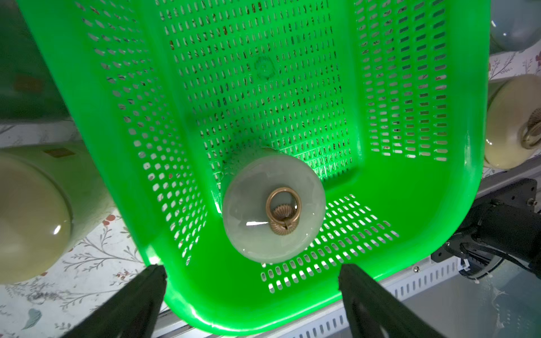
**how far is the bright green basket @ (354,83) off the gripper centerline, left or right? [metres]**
Right: 0.109m

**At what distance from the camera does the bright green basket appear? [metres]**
0.215m

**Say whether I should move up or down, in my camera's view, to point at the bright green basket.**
Up

